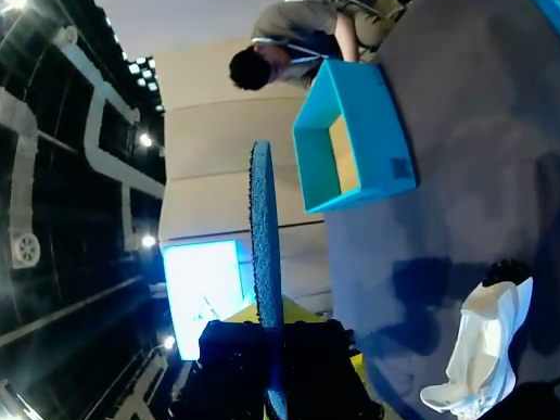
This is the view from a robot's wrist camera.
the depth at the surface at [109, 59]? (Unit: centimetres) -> Around 285.3 centimetres.
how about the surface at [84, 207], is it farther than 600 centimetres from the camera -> No
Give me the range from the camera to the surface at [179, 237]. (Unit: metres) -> The depth is 1.844 metres.
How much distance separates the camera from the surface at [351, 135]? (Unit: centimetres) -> Roughly 38.4 centimetres.
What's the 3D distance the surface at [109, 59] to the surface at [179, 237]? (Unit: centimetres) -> It comes to 428.9 centimetres.
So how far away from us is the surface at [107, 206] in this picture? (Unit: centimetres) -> 393.9 centimetres, roughly.
